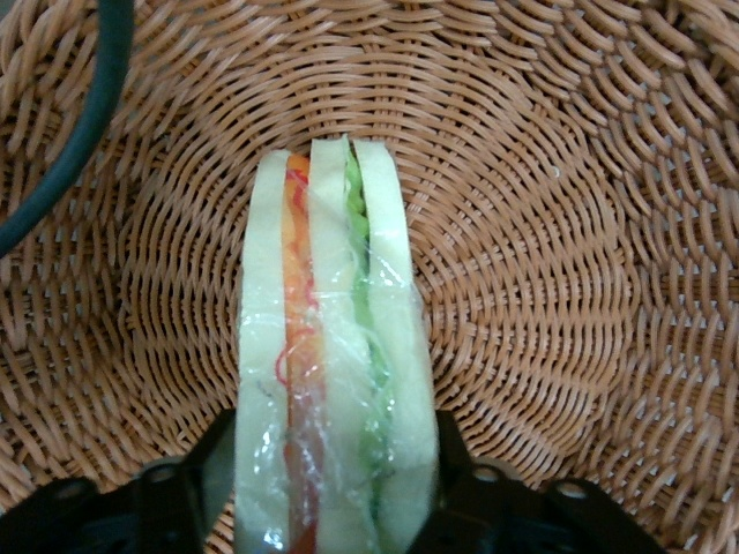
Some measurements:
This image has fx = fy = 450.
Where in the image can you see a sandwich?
[333, 382]

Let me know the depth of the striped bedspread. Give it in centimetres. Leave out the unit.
not in the image

